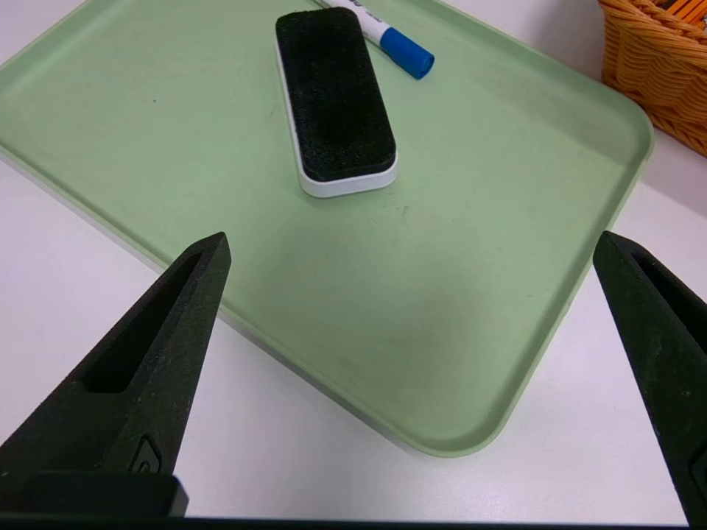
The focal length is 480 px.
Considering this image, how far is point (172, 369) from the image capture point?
8.5 cm

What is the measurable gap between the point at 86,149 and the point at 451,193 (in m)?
0.233

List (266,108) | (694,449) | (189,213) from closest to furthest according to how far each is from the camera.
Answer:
(694,449) → (189,213) → (266,108)

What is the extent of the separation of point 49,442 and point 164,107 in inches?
11.81

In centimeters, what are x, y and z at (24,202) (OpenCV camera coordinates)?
(-20.2, -3.8, 29.8)

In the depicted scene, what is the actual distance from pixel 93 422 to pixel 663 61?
0.314 m

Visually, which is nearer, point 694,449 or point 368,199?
point 694,449

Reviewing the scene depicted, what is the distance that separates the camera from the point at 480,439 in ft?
0.785

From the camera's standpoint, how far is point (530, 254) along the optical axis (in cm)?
28.2

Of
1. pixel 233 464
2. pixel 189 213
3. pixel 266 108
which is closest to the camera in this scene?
pixel 233 464

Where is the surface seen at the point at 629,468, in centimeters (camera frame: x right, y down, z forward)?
(14.2, 10.5, 23.9)

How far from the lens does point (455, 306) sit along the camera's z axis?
0.270 meters

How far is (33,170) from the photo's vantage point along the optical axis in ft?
0.970

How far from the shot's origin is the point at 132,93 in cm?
32.6

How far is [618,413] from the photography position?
0.818 feet

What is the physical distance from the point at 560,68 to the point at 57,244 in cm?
34.4

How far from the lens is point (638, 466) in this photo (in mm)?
239

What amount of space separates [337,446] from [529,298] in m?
0.135

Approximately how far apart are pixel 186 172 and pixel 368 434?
0.632ft

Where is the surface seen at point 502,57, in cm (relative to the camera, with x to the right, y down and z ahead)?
(10.7, -14.8, 33.8)

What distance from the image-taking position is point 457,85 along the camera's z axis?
0.329 m

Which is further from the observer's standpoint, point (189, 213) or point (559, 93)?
point (559, 93)
